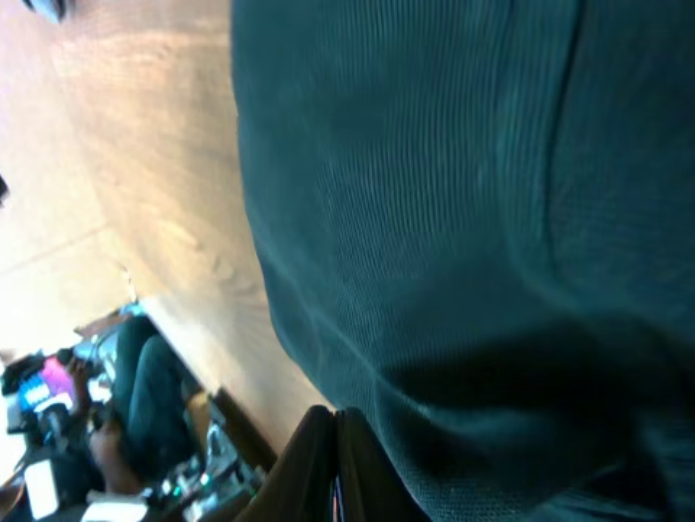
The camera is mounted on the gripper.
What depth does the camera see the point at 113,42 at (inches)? Estimated at 15.2 in.
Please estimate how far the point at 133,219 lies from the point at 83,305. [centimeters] About 36.9 cm.
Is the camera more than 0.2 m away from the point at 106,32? Yes.
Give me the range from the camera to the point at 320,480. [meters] Maybe 0.065 m.
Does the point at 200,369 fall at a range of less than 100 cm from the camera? Yes.
